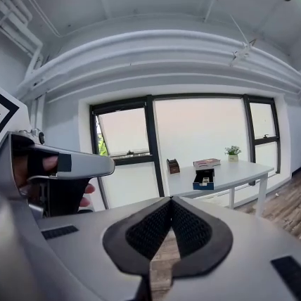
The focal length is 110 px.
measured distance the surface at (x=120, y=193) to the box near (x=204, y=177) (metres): 1.4
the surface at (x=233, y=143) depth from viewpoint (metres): 1.4
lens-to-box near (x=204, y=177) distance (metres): 0.7
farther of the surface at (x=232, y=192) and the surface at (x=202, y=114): surface at (x=202, y=114)
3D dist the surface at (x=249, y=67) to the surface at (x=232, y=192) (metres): 1.7
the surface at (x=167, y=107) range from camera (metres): 1.5
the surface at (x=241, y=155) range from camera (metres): 1.4
